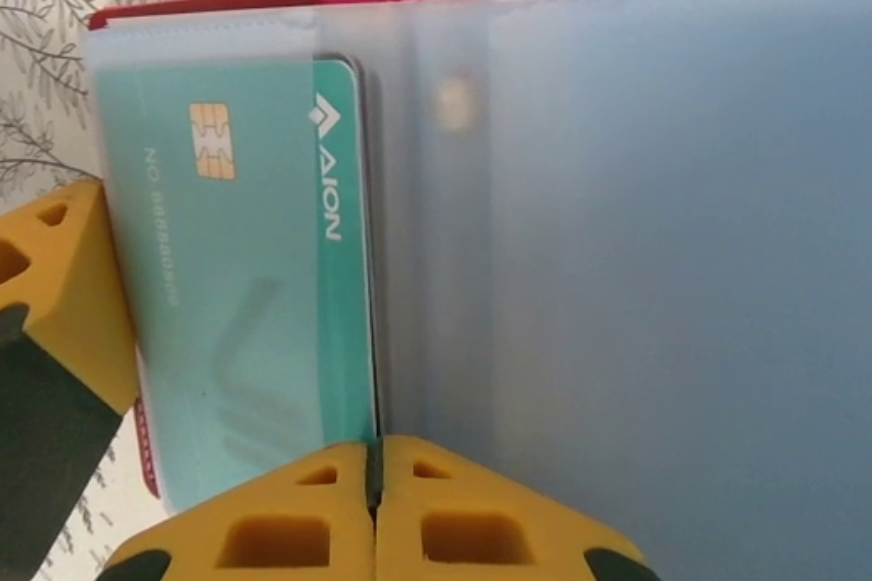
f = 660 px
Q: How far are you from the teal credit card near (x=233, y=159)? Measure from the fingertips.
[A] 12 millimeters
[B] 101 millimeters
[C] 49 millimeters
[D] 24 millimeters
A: [C] 49 millimeters
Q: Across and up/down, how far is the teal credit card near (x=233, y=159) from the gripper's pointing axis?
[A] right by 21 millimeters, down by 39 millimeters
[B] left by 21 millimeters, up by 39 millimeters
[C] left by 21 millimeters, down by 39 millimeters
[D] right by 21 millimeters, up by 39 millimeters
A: [B] left by 21 millimeters, up by 39 millimeters
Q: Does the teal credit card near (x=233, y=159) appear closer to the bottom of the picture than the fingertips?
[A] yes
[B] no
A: [B] no
